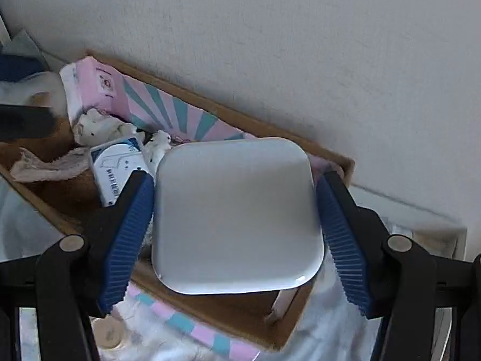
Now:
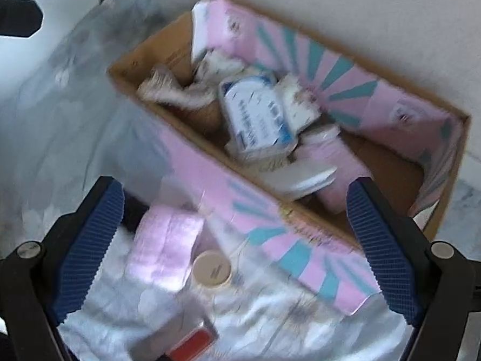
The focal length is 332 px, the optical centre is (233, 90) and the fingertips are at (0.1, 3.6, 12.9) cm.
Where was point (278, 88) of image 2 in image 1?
[148, 149]
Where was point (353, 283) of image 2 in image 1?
[243, 339]
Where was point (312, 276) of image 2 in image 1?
[203, 333]
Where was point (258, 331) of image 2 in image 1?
out of view
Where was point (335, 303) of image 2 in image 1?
[231, 356]
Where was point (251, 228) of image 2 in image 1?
[139, 290]
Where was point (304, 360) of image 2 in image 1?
out of view
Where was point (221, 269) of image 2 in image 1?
[114, 333]
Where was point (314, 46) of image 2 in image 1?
[178, 102]
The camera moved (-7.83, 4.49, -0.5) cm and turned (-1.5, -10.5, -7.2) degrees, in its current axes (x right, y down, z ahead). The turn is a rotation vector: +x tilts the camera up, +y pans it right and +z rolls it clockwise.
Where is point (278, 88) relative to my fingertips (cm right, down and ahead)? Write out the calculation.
Same point in image 1: (148, 149)
Lens distortion: small
Without the rotation = (148, 149) rotated by (1.5, 10.5, 7.2) degrees = (205, 131)
Disparity in x = 205 - 278 = -73 px
Pixels from centre = 205 - 233 = -28 px
Depth = (focal length · move right - pixels from centre · move ahead) / disparity = (332 · (-7.83) - (-28) · (-0.5)) / (-73) = (-2599.56 - 14) / (-73) = -2613.56 / (-73) = 35.8 cm
Right of the camera = (x - centre x) · depth / focal length = (278 - 233) · 35.8 / 332 = 4.9 cm
Down from the camera = (y - centre y) · depth / focal length = (88 - 90) · 35.8 / 332 = -0.2 cm
Offset = (right, down, depth) - fingertips = (4.9, -0.2, 35.8) - (0.1, 3.6, 12.9) = (4.8, -3.8, 22.9) cm
Is that point where the fingertips would close? no
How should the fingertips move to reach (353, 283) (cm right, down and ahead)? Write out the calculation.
Same point in image 1: (243, 339)
Lens distortion: too large to triangulate
Depth by eye ≈ 21.6 cm
Right of the camera ≈ 9.5 cm
Down from the camera ≈ 15.2 cm
Offset = (right, down, depth) - fingertips = (9.5, 15.2, 21.6) - (0.1, 3.6, 12.9) = (9.4, 11.6, 8.7) cm
Is that point where the fingertips would close? no
